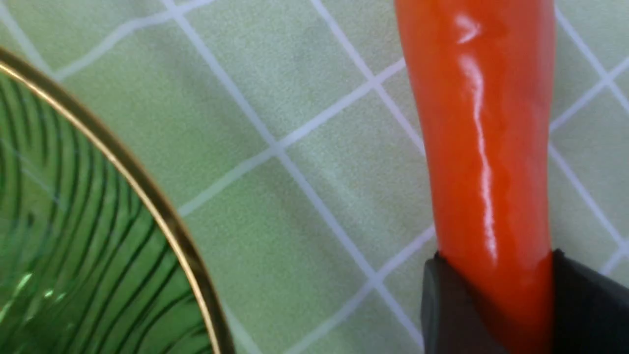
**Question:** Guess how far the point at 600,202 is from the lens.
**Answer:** Close to 15.7 cm.

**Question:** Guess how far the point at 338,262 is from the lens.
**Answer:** Close to 12.9 cm.

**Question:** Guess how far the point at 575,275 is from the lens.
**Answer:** Close to 9.8 cm.

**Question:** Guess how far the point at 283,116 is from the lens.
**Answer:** Close to 13.4 cm.

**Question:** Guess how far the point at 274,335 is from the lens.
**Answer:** Close to 12.1 cm.

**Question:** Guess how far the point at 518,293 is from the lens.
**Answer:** Close to 10.0 cm.

